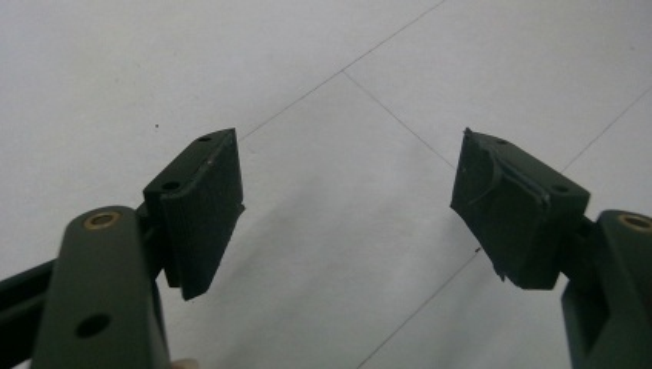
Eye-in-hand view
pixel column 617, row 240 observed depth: 6.0 centimetres
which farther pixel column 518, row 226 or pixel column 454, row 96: Pixel column 454, row 96
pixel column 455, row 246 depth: 11.5 centimetres
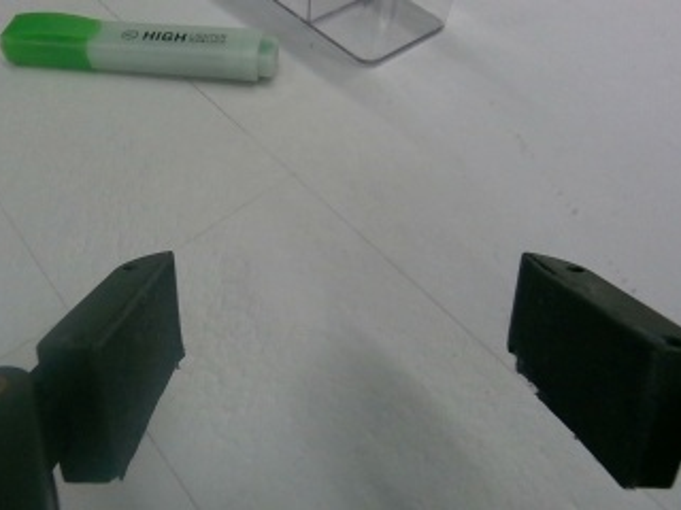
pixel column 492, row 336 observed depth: 15.5 centimetres
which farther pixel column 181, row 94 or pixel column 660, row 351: Pixel column 181, row 94
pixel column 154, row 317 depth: 8.1 centimetres
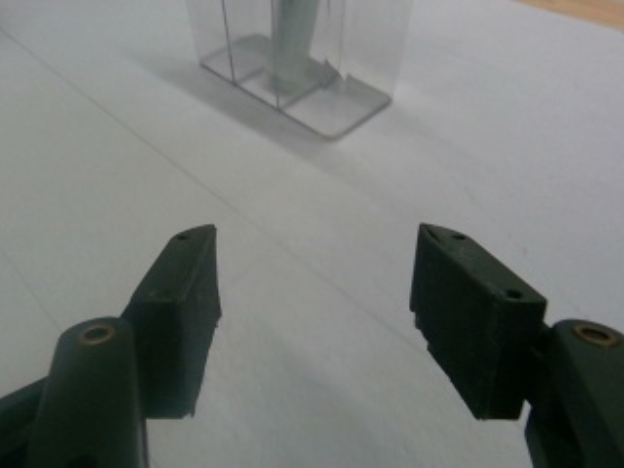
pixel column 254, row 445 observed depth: 14.1 centimetres
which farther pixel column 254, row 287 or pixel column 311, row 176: Pixel column 311, row 176
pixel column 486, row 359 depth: 7.6 centimetres
